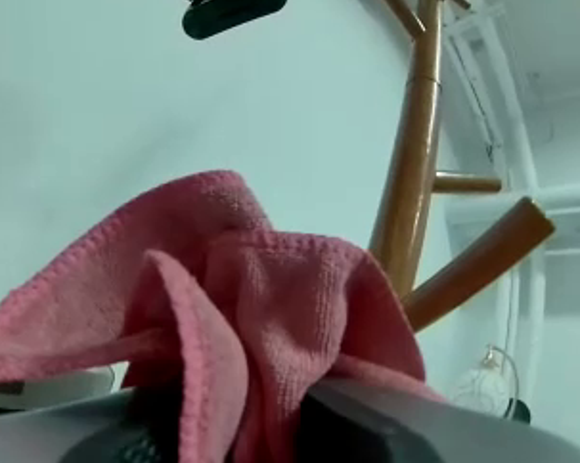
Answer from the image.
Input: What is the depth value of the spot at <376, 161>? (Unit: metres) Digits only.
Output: 1.233
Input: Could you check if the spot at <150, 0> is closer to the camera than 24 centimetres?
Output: No
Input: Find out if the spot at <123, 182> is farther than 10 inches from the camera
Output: Yes
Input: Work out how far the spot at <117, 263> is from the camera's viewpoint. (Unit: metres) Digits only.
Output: 0.092
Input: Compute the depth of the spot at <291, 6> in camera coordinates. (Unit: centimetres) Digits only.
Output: 90.4
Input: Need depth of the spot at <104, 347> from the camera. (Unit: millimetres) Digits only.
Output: 83
